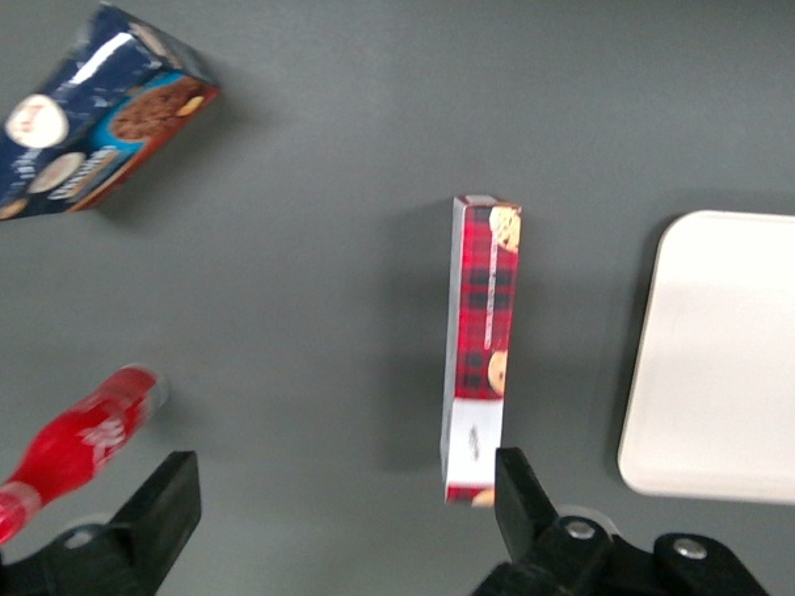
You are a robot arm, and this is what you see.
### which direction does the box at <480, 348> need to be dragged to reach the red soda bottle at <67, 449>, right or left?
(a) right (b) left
b

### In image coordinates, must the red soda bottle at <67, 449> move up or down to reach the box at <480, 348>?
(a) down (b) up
b

